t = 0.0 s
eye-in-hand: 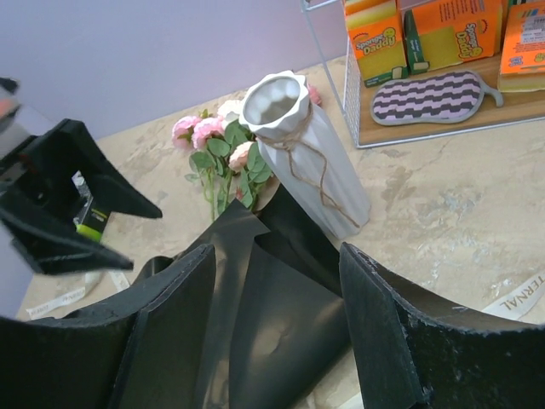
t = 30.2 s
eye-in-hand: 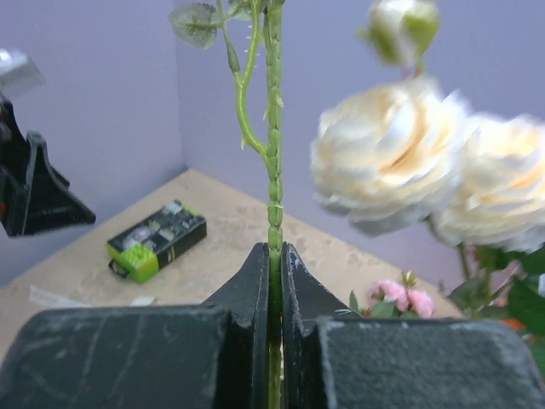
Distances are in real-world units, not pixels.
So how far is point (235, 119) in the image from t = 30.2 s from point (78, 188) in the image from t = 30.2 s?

37.7cm

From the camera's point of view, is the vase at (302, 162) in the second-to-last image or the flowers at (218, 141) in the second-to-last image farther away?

the flowers

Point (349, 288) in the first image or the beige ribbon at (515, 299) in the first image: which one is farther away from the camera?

the beige ribbon at (515, 299) in the first image

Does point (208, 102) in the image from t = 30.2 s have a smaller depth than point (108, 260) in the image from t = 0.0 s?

no

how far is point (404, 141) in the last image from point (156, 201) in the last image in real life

78.5cm

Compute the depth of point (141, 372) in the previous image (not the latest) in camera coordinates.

7.1cm

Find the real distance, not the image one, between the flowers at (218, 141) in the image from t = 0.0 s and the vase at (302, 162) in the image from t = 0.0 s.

32.1cm

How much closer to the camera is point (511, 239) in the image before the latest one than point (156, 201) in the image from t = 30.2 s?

45.8cm

